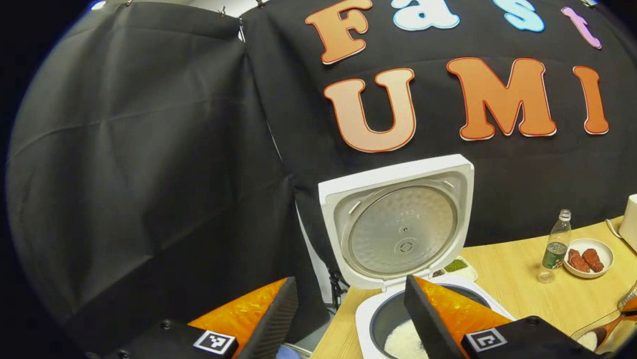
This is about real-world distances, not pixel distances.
> Say how far point (260,271) is from point (305,350).
809 mm.
> Say the depth of point (535,152).
473 mm.
> Point (348,141) is how far from the camera?
821 mm.
> Depth estimate for point (238,142), please.
796 mm.
> By how much does the camera's distance to point (260,271) exceed its distance to point (250,347)?
693 mm.
> Give me the depth of point (333,206).
291 mm.
> What's the camera's distance to point (305,350)?
992 mm.
